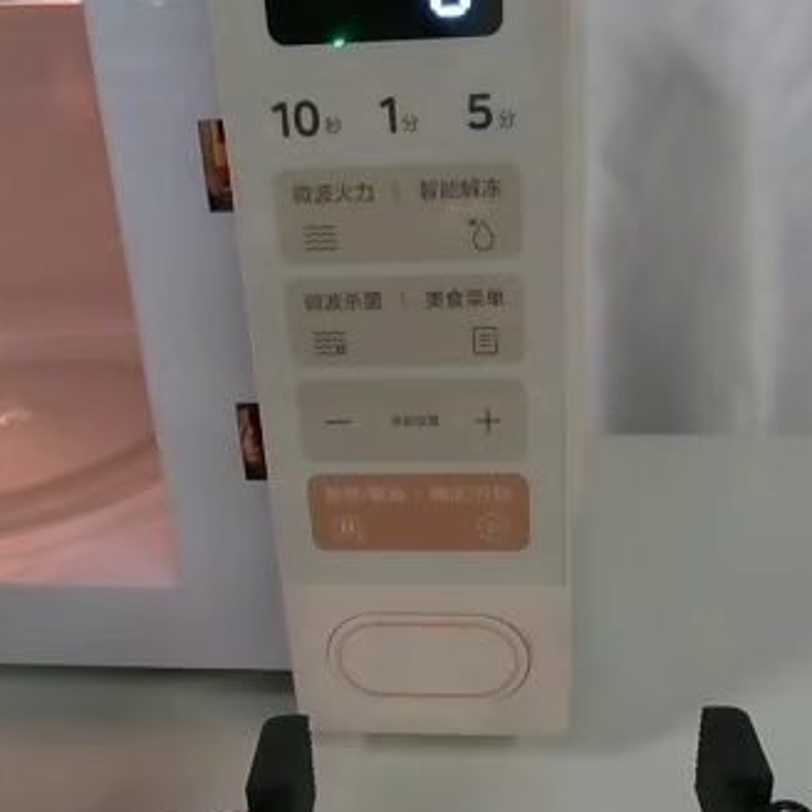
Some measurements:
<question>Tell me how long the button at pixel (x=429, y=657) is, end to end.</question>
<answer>2.2 in.</answer>
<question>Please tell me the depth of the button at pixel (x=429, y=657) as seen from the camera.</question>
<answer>11.0 in.</answer>
